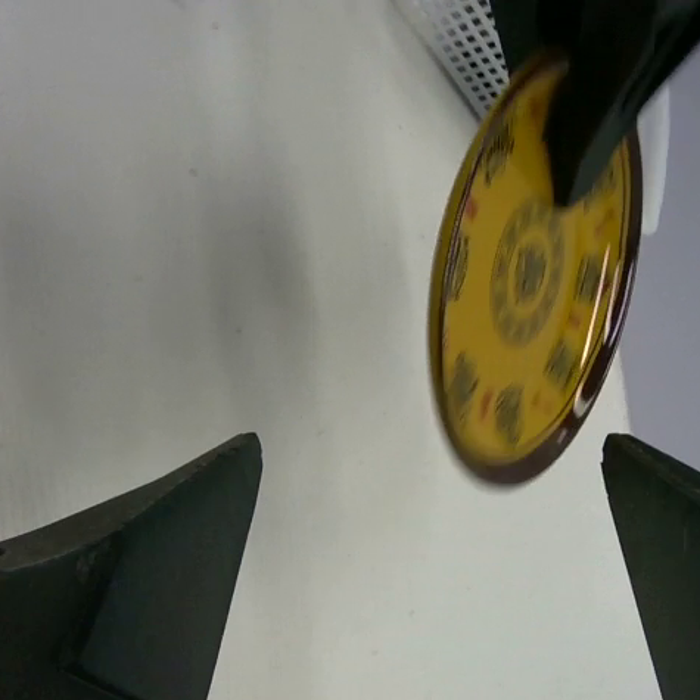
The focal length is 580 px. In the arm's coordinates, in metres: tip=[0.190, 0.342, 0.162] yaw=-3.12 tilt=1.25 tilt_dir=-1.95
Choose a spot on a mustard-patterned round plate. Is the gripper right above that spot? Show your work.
Mustard-patterned round plate: pixel (534, 276)
Where the gripper would land: (128, 467)
Gap right in the picture ≈ 0.073 m
Gap up in the picture ≈ 0.069 m
Picture right, in the arm's axes = (cos(yaw), sin(yaw)) = (cos(-3.12), sin(-3.12)) = (-1.000, -0.022)
Picture up, in the arm's axes = (-sin(yaw), cos(yaw)) = (0.022, -1.000)
Move = gap right · picture right + gap up · picture up = 0.073 · (-1.000, -0.022) + 0.069 · (0.022, -1.000) = (-0.071, -0.071) m
Goal = tip + move = (0.190, 0.342) + (-0.071, -0.071) = (0.119, 0.271) m
Length of the move = √((-0.071)² + (-0.071)²) = 0.100 m
Lined up (within 0.02 m)? 0.100 ≥ 0.02, so no
